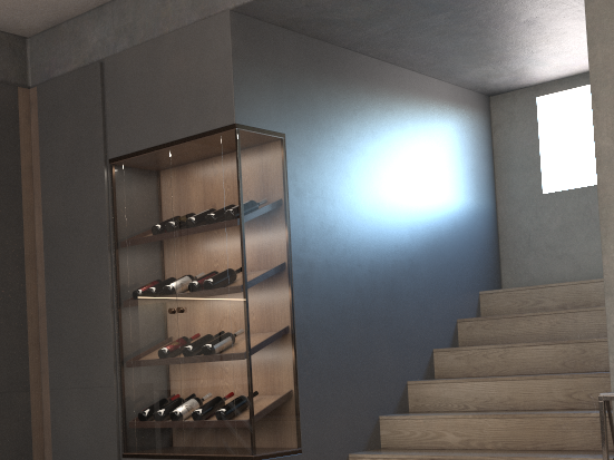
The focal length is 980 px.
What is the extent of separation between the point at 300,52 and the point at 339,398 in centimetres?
183

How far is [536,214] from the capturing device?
641 centimetres

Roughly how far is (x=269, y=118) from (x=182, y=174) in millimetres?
530

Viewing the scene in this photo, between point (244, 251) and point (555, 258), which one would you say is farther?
point (555, 258)

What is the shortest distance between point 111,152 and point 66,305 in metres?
0.92

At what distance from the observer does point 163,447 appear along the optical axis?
5.09 metres

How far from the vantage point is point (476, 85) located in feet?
21.1

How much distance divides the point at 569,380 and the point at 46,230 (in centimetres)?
310

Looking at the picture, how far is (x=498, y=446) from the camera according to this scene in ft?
15.9

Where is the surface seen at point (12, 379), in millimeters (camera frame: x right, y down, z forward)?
(-1673, 854, 5661)

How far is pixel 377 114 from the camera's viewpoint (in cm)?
572

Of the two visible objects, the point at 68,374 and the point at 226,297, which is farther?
the point at 68,374

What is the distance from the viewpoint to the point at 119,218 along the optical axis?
17.8 ft

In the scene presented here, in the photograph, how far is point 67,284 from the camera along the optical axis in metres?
5.68

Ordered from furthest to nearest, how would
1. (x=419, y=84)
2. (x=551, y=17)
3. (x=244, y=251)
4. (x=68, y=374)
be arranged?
(x=419, y=84) → (x=68, y=374) → (x=551, y=17) → (x=244, y=251)

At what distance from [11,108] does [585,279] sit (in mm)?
3621

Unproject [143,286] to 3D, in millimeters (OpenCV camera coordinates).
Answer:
(-866, 305, 5273)

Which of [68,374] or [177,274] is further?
[68,374]

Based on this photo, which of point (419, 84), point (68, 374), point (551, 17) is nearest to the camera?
point (551, 17)

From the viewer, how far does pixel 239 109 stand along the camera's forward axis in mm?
4889

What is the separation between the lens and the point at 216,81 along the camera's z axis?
16.3ft

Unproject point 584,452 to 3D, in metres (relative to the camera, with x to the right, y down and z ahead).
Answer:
(1.29, 1.04, 4.46)

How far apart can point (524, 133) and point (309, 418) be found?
2648 millimetres
